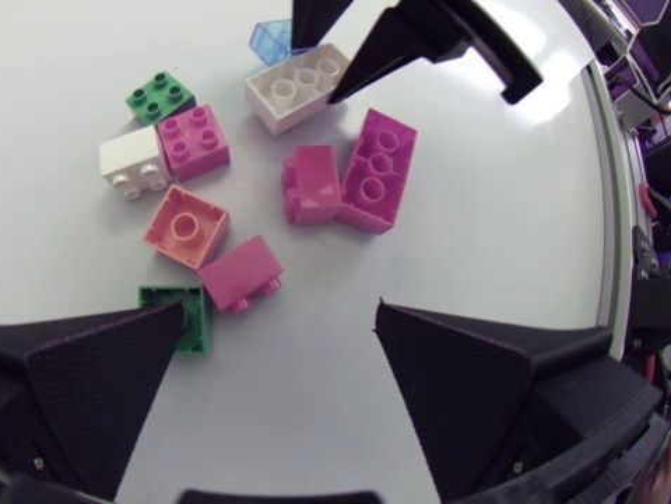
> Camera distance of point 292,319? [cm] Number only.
15.8
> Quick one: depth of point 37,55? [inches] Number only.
5.5
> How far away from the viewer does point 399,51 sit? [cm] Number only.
11.6
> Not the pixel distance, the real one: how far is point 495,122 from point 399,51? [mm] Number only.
151
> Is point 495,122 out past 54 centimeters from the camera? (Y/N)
N.
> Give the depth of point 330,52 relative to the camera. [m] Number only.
0.166
